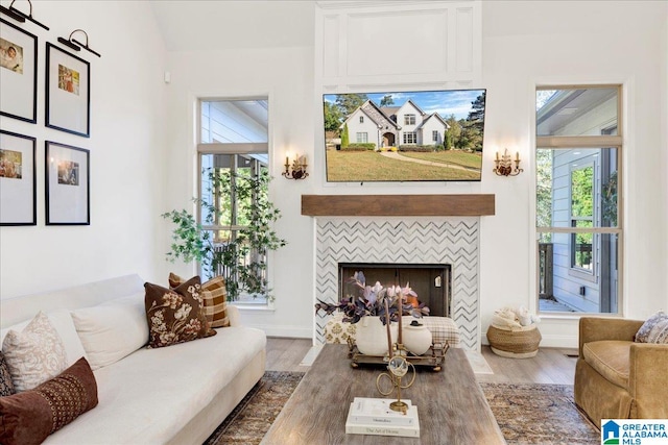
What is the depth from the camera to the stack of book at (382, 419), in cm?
164.8
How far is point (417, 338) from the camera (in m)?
2.377
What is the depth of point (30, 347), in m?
1.872
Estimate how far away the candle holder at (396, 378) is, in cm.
180.2
